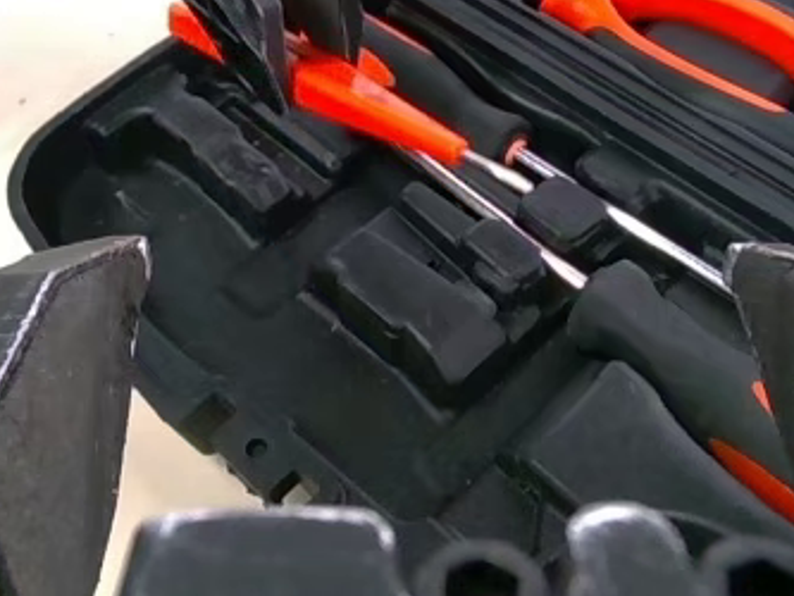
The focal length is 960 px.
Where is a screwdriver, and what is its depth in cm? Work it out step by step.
Position in the image: (623, 323)
Edge pixels: (596, 356), (654, 287)
Size in the image = sqrt((654 - 596)**2 + (356 - 287)**2) = 90 px
Real size ~ 2.2 cm
Depth = focal length * real size / size in the image = 960 * 2.2 / 90 = 23.5 cm
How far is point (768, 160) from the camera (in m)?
0.249
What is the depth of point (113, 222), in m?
0.266
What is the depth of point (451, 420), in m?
0.227
